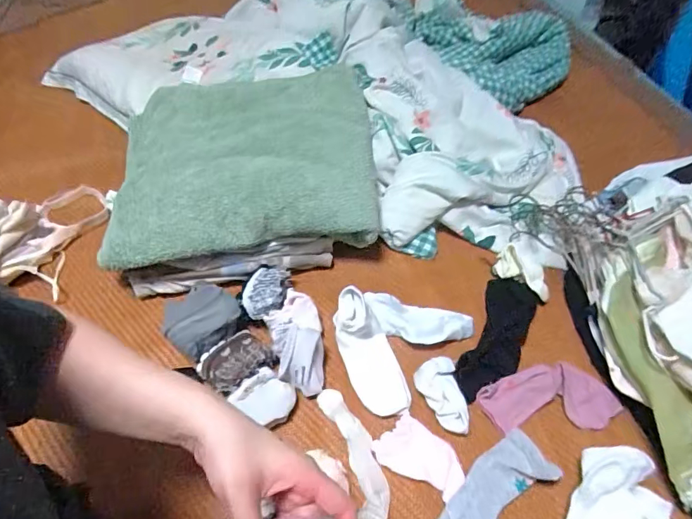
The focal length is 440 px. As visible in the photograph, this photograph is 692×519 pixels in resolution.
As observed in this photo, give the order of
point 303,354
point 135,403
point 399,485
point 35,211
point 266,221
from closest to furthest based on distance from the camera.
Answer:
point 135,403 → point 399,485 → point 303,354 → point 266,221 → point 35,211

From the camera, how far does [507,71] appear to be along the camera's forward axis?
37.11 inches

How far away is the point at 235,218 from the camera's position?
627mm

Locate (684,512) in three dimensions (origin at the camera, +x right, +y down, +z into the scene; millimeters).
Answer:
(346, 260, 452)

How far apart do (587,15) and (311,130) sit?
4.550 ft

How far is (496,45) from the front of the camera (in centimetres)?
104.5

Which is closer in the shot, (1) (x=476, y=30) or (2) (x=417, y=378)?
(2) (x=417, y=378)

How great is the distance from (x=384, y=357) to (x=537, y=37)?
953 mm

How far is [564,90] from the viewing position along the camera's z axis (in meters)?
1.031

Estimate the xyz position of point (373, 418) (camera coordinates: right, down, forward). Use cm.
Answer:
(3.3, 19.4, 54.1)

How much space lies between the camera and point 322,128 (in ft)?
2.398

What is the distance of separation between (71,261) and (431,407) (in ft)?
1.992

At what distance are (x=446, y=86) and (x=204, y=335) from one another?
0.638 meters

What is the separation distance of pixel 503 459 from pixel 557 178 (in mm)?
497

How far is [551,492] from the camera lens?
19.00 inches

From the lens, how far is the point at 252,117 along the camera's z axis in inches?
29.42

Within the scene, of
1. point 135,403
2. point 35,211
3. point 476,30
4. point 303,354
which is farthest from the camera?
point 476,30

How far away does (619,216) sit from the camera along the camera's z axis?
0.636 m

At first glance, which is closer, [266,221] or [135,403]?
[135,403]

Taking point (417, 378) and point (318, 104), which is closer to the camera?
point (417, 378)

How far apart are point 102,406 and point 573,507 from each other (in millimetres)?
454

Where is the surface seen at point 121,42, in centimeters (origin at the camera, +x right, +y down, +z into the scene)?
(-55.1, -53.3, 108.2)

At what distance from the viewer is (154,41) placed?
3.419 feet
